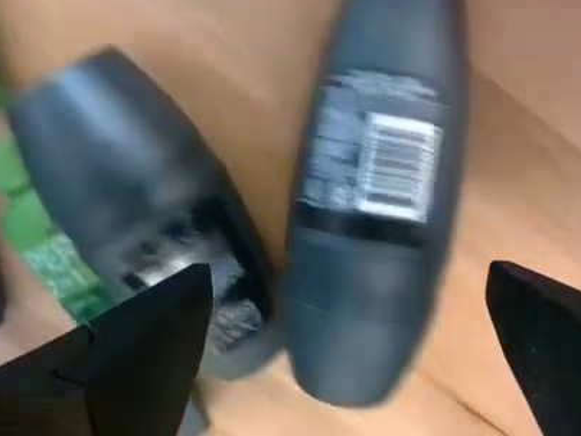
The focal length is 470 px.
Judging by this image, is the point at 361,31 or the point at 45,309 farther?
the point at 45,309

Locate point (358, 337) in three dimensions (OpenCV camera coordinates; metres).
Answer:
(0.017, 0.030, 0.116)

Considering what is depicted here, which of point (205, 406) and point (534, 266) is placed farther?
point (205, 406)

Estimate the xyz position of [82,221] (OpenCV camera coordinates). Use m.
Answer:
(-0.052, 0.001, 0.120)

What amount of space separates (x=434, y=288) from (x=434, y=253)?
1.1 cm

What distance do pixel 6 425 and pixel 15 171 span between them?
0.383ft

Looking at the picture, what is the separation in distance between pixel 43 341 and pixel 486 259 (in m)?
0.185

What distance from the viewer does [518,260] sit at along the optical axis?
14.1 cm

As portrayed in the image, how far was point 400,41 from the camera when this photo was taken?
0.333ft

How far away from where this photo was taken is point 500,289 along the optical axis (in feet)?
0.324

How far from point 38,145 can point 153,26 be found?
0.158ft

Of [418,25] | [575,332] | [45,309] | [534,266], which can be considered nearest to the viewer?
[575,332]

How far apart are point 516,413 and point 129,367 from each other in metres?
0.153

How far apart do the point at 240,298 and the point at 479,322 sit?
0.080 m

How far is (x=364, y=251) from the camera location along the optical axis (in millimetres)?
108

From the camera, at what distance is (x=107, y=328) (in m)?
0.074

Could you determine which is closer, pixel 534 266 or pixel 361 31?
pixel 361 31

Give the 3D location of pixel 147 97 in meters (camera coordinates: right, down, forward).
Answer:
(-0.036, -0.030, 0.119)

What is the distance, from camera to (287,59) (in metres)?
0.131

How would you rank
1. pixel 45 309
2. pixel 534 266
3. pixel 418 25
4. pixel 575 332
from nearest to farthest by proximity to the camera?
pixel 575 332
pixel 418 25
pixel 534 266
pixel 45 309

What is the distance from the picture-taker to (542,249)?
13.7 centimetres

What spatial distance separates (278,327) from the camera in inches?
6.07

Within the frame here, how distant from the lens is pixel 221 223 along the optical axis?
130mm
